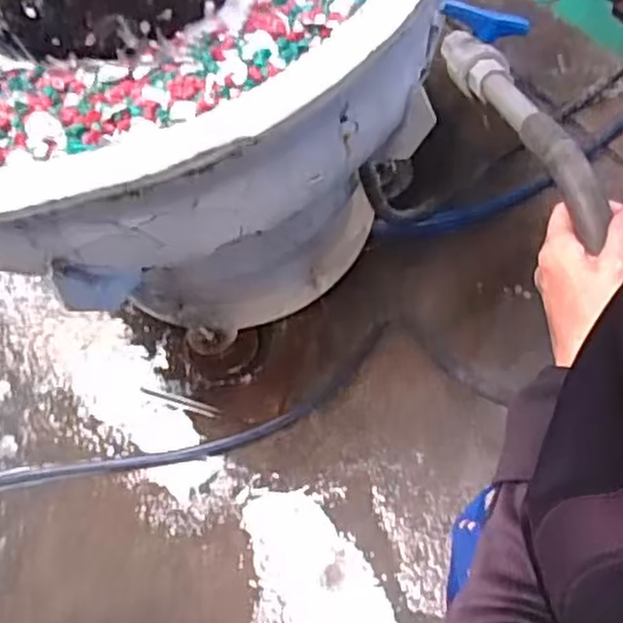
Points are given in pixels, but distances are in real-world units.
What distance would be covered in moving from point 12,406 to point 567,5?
5.643 feet

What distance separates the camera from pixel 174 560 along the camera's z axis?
1409 millimetres

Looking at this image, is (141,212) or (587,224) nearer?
(587,224)

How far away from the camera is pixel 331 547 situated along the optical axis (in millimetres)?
1360

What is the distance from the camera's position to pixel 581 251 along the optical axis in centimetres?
39.4

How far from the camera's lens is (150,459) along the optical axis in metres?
1.50

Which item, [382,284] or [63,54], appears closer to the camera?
[63,54]

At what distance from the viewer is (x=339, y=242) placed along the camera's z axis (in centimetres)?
153.4

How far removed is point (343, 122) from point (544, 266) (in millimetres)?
469

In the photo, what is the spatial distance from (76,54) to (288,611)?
98.3 cm

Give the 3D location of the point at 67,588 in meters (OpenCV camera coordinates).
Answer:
(-0.436, 0.510, 1.407)

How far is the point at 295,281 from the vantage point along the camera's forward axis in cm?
150.9

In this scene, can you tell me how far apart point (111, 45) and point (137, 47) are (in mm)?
32

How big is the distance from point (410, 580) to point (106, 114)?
944mm

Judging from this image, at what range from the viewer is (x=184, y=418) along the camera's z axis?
151.6cm

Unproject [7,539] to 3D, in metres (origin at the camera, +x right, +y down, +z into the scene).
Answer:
(-0.563, 0.433, 1.478)

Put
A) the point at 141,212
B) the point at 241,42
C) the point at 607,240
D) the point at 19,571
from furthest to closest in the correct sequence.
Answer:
the point at 19,571, the point at 241,42, the point at 141,212, the point at 607,240

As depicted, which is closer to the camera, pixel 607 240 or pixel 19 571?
pixel 607 240

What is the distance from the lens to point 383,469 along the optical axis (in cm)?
139.5

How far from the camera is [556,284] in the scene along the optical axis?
0.39 metres

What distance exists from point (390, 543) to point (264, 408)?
37.4cm

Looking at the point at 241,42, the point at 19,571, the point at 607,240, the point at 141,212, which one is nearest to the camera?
the point at 607,240

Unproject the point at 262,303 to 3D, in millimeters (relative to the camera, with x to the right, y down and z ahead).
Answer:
(-92, -18, 1499)
